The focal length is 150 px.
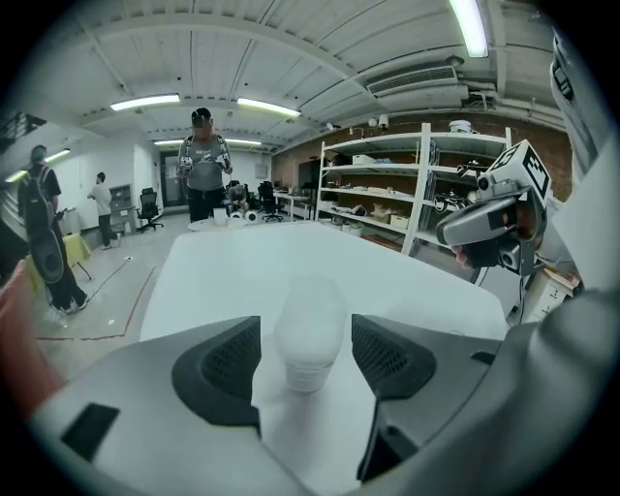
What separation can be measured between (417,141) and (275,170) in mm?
6136

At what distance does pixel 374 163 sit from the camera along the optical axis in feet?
7.35

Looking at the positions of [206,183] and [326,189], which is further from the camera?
[326,189]

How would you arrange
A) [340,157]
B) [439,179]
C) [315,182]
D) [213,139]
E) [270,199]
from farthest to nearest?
[270,199] → [315,182] → [340,157] → [439,179] → [213,139]

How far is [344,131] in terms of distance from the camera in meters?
3.15

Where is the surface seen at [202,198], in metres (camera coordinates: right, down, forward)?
(-1.130, -0.502, 1.349)

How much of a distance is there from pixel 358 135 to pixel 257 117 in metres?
3.04

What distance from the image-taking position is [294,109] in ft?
7.87

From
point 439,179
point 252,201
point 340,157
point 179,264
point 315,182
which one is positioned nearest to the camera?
point 179,264

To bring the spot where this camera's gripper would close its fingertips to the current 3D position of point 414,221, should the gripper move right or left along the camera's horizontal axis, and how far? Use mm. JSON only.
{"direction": "right", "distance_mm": 1445}

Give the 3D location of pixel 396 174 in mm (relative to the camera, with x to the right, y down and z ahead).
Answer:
(1634, -1296, 2342)

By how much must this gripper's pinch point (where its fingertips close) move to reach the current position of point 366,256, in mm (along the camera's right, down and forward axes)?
(180, -16, 346)

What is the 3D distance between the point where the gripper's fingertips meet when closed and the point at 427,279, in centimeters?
39.1

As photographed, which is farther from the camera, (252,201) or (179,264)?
(252,201)

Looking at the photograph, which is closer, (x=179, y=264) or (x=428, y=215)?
(x=179, y=264)

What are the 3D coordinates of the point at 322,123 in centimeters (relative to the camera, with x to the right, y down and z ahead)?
(41.1, -362.5, 366.2)

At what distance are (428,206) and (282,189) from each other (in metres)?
5.27

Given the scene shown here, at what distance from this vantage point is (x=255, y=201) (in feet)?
21.29

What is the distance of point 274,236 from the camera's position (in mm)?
550

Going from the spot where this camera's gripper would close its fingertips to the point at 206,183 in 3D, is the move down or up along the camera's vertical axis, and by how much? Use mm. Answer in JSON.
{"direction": "up", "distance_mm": 697}

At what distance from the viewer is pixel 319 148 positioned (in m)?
3.99

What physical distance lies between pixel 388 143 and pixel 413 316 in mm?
2798

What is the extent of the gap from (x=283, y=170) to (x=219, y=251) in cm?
644.0

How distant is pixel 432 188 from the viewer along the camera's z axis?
192.5 centimetres

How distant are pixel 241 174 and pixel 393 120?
587.6 centimetres

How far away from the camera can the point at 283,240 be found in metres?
0.53

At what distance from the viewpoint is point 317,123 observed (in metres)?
3.62
